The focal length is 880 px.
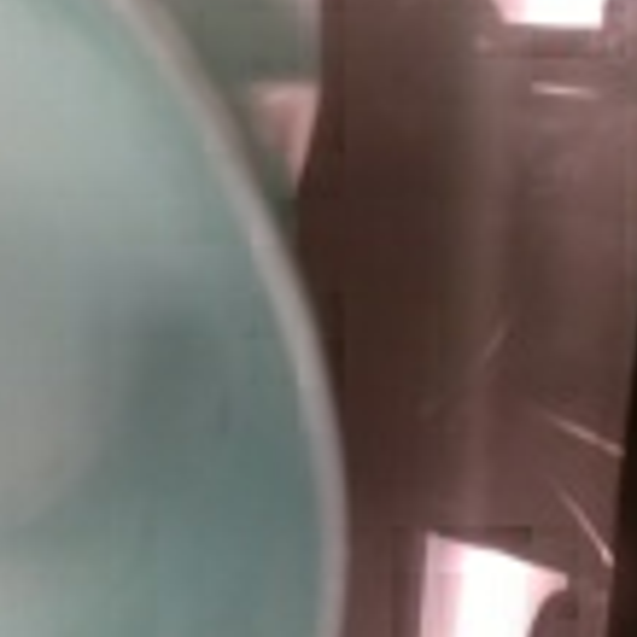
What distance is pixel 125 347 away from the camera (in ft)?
0.37

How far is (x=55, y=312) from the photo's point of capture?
11.3 cm

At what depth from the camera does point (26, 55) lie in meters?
0.10

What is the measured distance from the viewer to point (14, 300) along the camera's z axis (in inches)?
4.48

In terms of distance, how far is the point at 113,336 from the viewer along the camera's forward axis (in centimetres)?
11.2

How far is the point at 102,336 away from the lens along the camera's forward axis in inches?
4.41

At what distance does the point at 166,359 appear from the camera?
0.360ft
